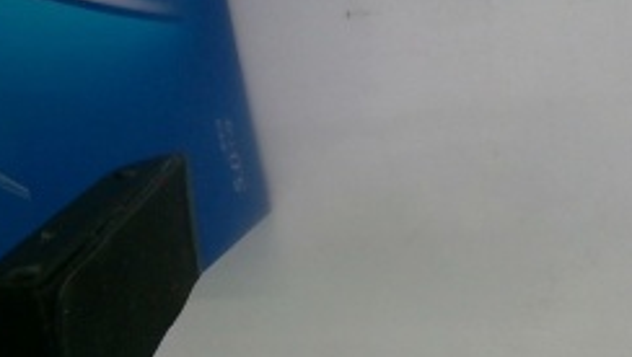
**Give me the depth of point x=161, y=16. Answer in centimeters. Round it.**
Around 20 cm.

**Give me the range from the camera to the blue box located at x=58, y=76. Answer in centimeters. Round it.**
I'd say 15 cm.

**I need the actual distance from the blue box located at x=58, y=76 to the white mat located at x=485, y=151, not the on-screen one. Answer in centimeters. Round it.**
The distance is about 17 cm.

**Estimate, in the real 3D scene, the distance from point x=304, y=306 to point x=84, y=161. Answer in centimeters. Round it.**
Roughly 16 cm in a straight line.

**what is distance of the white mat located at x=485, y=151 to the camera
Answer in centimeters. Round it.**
Roughly 25 cm.

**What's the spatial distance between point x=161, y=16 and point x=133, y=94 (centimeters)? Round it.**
Somewhere around 4 cm.

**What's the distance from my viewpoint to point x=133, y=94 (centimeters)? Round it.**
I'd estimate 18 cm.

